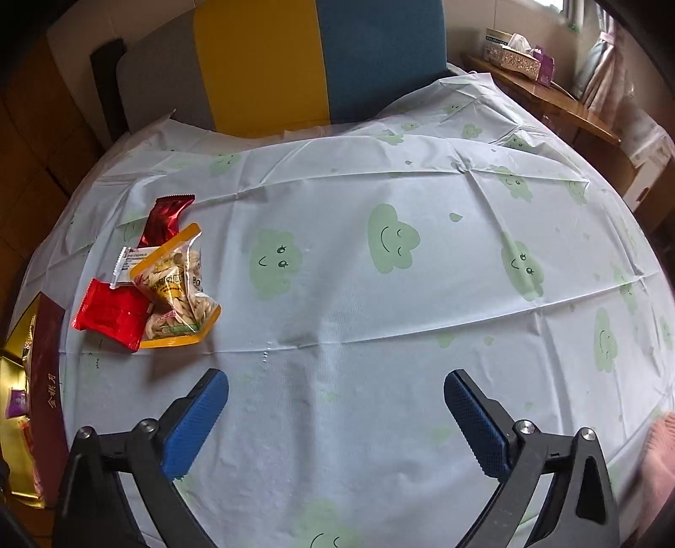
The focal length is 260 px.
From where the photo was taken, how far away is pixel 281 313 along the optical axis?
0.186 m

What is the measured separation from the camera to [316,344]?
0.569 ft

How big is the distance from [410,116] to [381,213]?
20.46 inches

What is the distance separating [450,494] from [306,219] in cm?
24.4

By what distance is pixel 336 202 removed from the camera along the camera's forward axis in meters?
0.230

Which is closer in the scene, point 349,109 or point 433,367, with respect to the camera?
point 433,367

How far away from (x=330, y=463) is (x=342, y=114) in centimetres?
83.2

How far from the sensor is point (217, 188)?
25.8 cm

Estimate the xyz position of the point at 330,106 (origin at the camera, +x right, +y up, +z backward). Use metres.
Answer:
(-0.014, 0.566, -0.630)

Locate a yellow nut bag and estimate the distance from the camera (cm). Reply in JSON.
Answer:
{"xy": [176, 290], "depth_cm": 17.3}

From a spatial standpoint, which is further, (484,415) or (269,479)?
(269,479)

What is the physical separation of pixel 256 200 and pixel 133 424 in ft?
0.790

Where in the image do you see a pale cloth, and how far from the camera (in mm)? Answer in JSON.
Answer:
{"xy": [379, 316], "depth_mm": 179}

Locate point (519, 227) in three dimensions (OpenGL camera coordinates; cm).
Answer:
(18.3, 6.7, -20.4)

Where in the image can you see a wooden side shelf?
[549,97]

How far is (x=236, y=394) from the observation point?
0.160m

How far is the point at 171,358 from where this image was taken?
0.174 metres

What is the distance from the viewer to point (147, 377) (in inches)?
6.54

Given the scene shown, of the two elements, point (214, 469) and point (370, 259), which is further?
point (370, 259)

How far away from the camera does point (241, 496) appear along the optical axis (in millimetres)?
125
